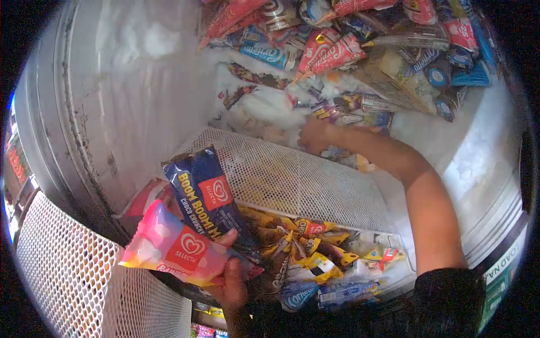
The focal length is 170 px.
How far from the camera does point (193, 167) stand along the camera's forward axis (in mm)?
166

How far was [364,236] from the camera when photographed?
26.9cm

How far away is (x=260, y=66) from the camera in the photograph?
336 millimetres

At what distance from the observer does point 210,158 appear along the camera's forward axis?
175mm

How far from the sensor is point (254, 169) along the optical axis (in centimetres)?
33.1

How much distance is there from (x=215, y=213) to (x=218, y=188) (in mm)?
26

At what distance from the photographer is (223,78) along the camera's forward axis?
0.442 meters

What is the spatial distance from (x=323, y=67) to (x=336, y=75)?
0.140m

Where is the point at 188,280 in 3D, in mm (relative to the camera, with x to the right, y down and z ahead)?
(-69, 92, 114)

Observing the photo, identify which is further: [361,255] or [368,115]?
[368,115]

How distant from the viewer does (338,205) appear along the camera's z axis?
0.313 metres

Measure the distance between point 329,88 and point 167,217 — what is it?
1.535 feet

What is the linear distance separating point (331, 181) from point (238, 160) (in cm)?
20.9

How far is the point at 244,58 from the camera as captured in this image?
1.030 ft

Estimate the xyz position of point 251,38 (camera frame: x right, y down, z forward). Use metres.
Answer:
(-0.035, -0.251, 0.254)

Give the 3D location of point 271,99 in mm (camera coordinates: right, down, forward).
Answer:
(4, -219, 495)

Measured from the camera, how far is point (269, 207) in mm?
268

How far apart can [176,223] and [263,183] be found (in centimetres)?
21.4

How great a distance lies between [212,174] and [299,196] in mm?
178
